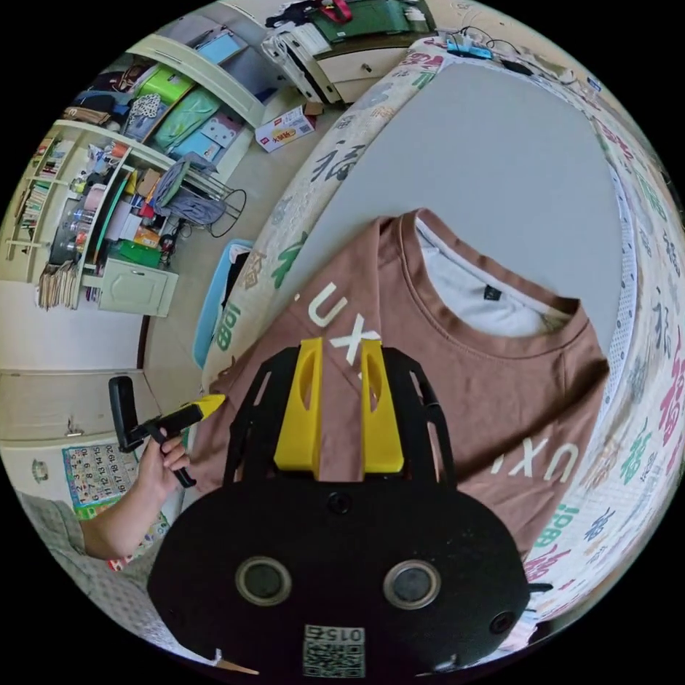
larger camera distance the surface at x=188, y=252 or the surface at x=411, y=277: the surface at x=188, y=252
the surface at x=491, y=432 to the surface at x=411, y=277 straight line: 16.9 centimeters
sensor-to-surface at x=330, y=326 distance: 21.1 centimeters
